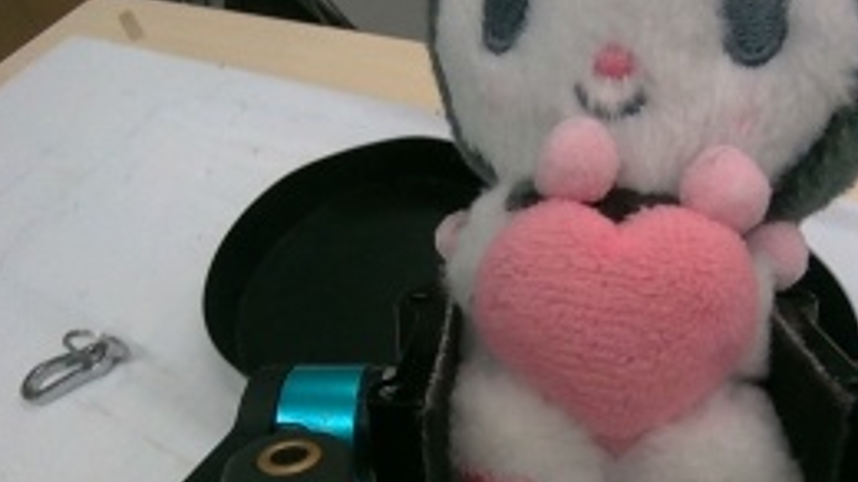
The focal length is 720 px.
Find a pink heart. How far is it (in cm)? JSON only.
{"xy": [615, 308], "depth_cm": 7.7}
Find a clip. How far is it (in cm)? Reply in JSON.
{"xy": [80, 364], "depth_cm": 36.1}
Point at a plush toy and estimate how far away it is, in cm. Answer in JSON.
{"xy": [668, 47], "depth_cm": 7.9}
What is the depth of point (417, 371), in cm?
7.9
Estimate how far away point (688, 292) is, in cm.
7.9
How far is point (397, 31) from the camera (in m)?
1.857
